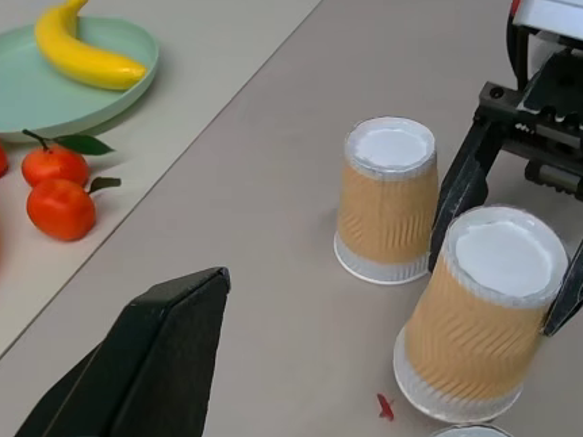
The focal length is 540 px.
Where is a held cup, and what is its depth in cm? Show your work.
Position in the image: (476, 314)
Endpoints: (424, 291), (540, 339)
Span in the image = √((540 − 424)² + (339 − 291)²) = 126 px
Physical span ≈ 5.3 cm
Depth = focal length × physical span / span in the image = 540 × 5.3 / 126 = 22.7 cm
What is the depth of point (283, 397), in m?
0.287
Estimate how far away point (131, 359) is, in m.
0.066
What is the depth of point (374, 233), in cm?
30.9
